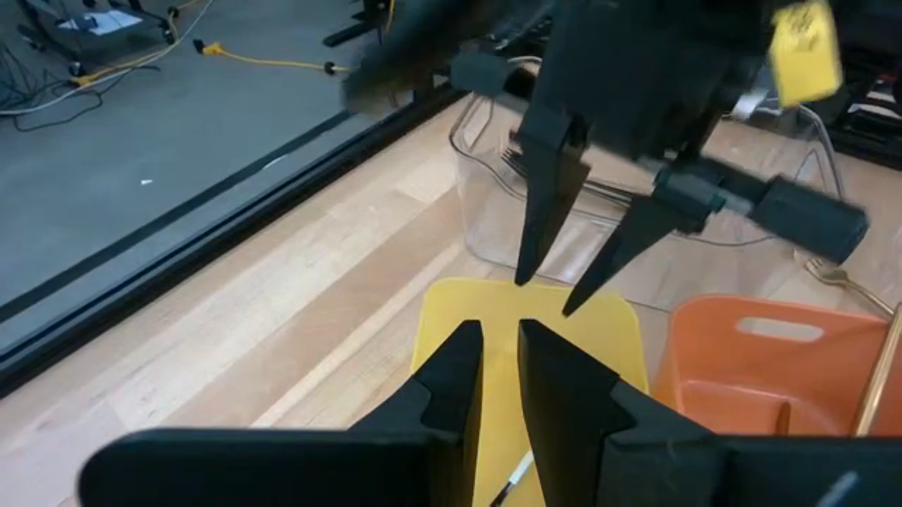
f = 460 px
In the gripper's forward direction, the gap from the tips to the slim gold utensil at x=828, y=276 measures 0.25 m.
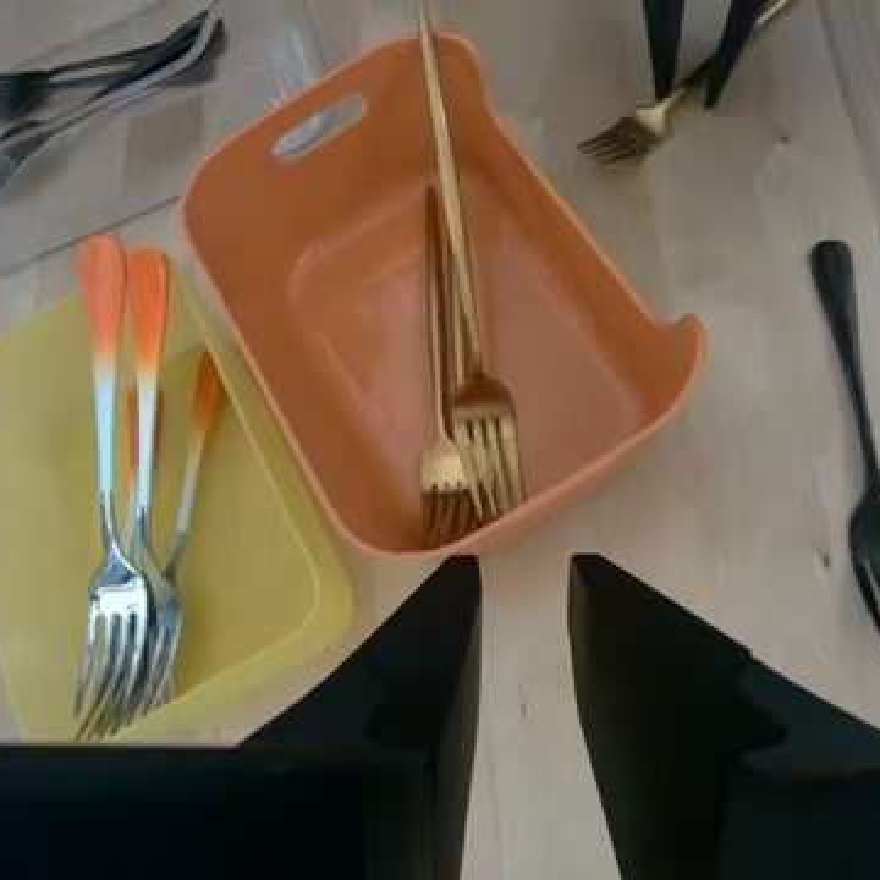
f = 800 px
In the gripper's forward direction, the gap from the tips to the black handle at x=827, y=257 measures 0.26 m.
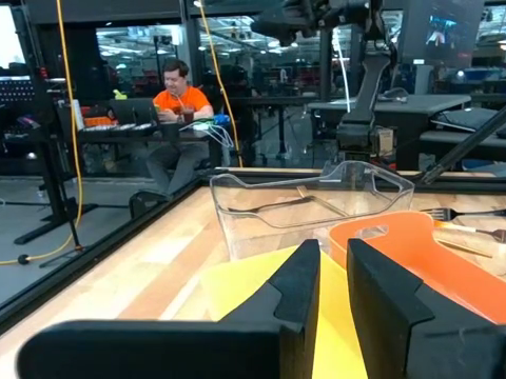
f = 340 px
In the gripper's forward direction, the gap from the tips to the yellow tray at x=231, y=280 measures 0.21 m.
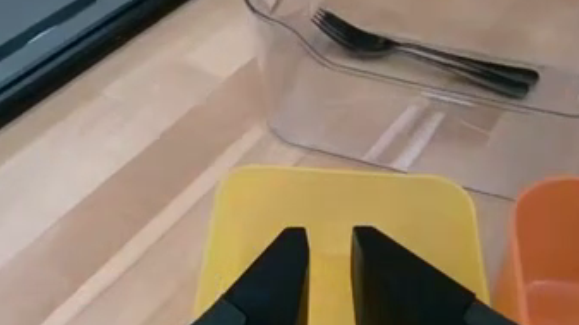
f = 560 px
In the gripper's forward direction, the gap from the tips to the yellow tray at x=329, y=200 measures 0.18 m.
